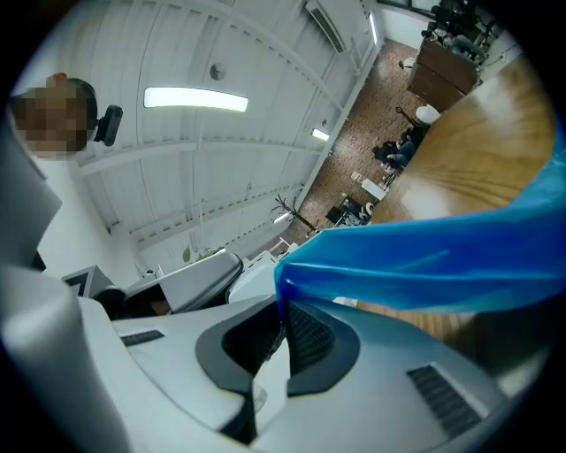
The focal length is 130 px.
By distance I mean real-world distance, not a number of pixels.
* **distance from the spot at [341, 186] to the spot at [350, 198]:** 0.53 m
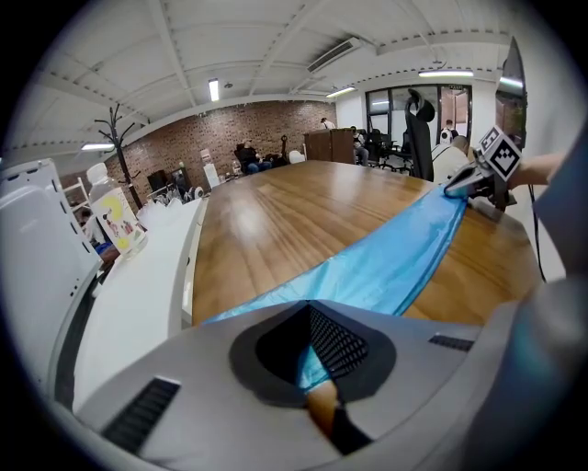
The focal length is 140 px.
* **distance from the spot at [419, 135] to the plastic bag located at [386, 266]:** 0.84 m
